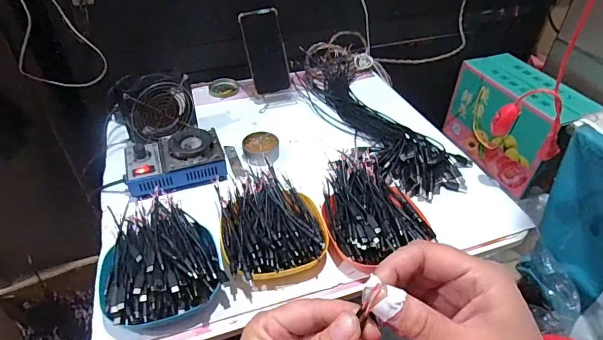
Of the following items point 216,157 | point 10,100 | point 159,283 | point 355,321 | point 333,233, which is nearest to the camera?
point 355,321

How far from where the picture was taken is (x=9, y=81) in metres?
0.770

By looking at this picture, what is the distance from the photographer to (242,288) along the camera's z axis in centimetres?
49.5

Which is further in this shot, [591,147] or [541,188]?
[541,188]

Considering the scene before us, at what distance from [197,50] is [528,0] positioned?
83.5 centimetres

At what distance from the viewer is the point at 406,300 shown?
8.71 inches

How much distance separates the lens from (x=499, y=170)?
3.433 feet

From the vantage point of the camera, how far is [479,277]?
0.740ft

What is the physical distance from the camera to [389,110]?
810mm

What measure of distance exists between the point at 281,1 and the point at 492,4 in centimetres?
55.6

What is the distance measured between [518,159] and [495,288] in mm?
879

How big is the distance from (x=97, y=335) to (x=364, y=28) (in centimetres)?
78.7

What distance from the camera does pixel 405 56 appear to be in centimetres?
96.6

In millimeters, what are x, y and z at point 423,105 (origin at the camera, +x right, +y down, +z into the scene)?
(361, -189, 1175)

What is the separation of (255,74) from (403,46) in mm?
388

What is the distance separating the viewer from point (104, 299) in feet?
1.500

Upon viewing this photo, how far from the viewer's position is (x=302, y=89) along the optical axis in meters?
0.853

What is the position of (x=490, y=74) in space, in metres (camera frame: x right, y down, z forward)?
(0.486, -0.244, 1.019)

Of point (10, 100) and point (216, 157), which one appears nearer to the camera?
point (216, 157)

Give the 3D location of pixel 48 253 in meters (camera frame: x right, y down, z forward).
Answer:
(-0.638, 0.211, 1.006)

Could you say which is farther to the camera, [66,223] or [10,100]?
[66,223]

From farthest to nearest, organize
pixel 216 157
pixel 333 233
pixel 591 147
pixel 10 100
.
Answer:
pixel 10 100 → pixel 591 147 → pixel 216 157 → pixel 333 233

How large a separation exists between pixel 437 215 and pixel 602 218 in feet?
1.245
